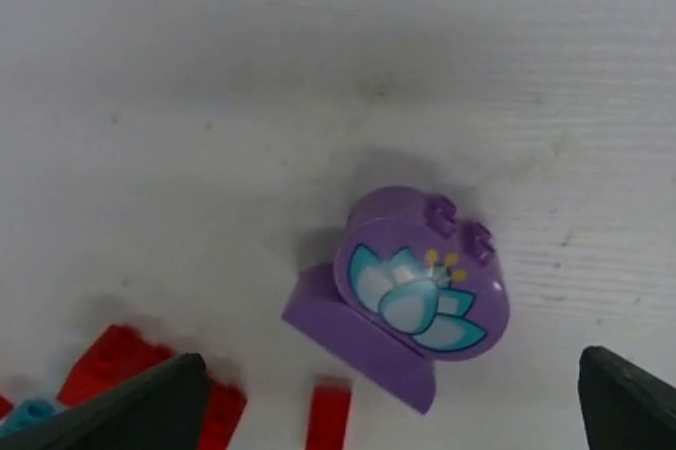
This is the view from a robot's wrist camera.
Considering only the image's vertical axis, the way the small red brick located at (326, 424) lies from the purple domed brick located at (419, 292) is down.
From the camera's view, the hand is located, with respect to the small red brick located at (326, 424), on the right.
